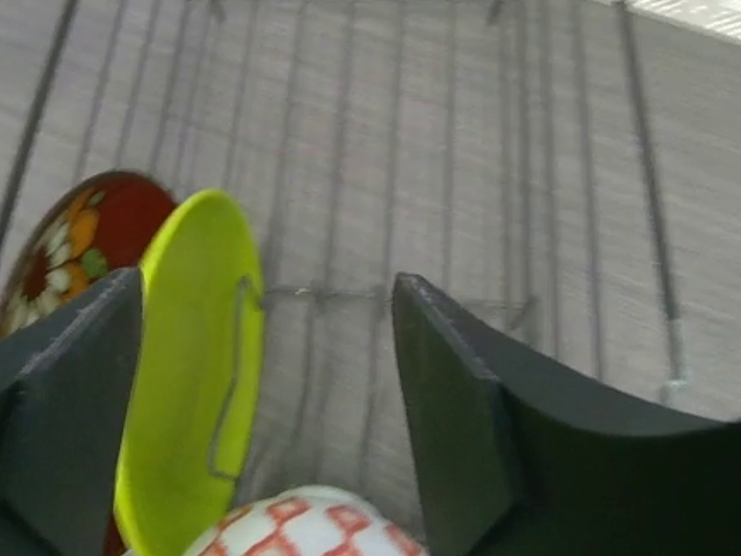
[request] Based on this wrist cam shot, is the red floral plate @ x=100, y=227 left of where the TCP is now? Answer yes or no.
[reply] yes
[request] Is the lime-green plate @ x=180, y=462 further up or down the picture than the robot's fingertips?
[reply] The lime-green plate @ x=180, y=462 is further down in the picture.
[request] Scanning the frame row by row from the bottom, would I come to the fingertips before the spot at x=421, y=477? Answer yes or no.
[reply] No.
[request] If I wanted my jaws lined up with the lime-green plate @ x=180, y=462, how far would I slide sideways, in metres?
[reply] My estimate is 0.034 m left.
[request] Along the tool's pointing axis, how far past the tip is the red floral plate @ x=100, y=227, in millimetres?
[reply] 84 mm along the approach axis.
